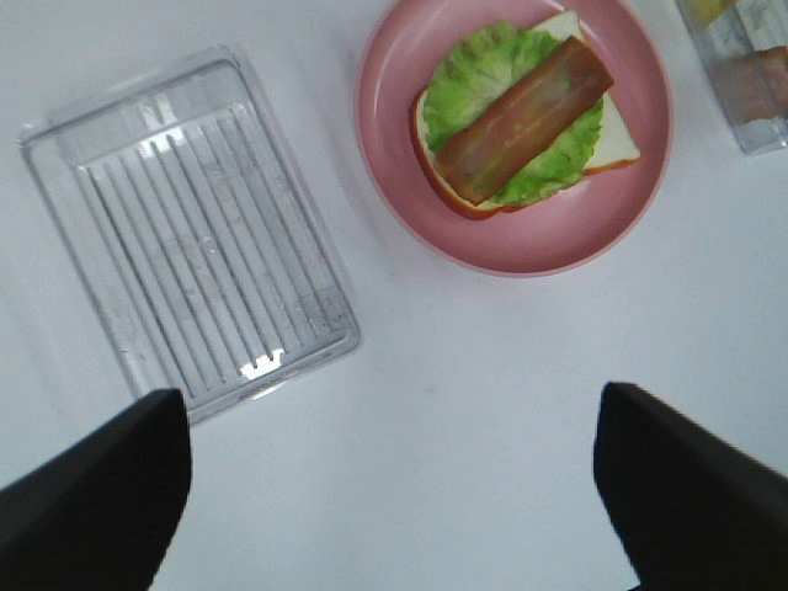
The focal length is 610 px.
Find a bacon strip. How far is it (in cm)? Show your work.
Position in the image: (530, 116)
Endpoints: (450, 185), (596, 58)
Size in pixels = sqrt((596 - 450)^2 + (185 - 58)^2) = 194 px
True size ≈ 12.4 cm
Distance = focal length * true size / size in pixels = 610 * 12.4 / 194 = 39.0 cm
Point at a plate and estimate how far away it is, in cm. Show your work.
Position in the image: (559, 233)
Endpoints: (358, 137), (670, 137)
Size in pixels = 670 - 358 = 312 px
True size ≈ 20.3 cm
Distance = focal length * true size / size in pixels = 610 * 20.3 / 312 = 39.7 cm
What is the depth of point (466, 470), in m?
0.408
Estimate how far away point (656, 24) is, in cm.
43.7
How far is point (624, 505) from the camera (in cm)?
10.9
